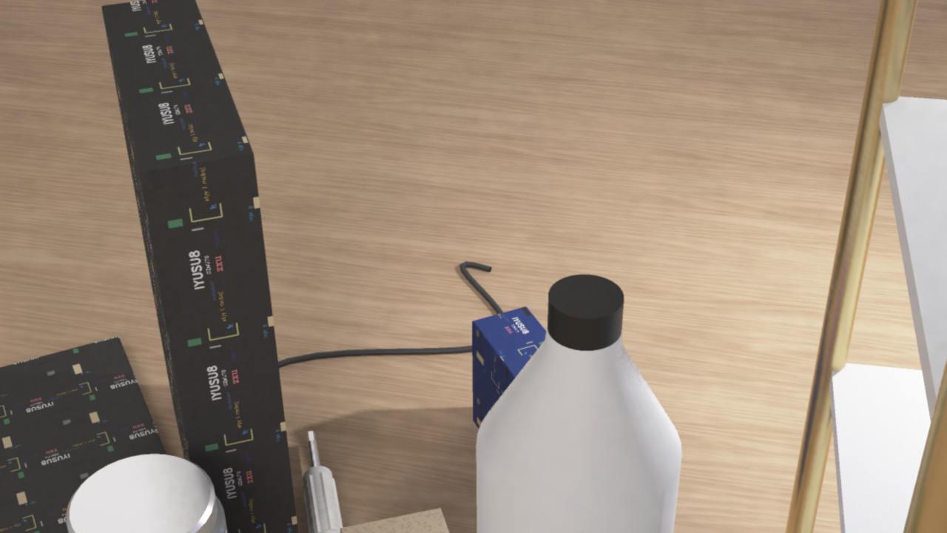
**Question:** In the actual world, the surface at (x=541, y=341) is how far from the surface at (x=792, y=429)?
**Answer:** around 19.9 cm

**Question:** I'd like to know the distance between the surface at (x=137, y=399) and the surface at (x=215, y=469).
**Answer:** around 22.7 cm

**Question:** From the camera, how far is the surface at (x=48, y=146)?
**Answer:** around 125.5 cm

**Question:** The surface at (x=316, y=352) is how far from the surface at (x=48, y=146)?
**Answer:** around 43.4 cm

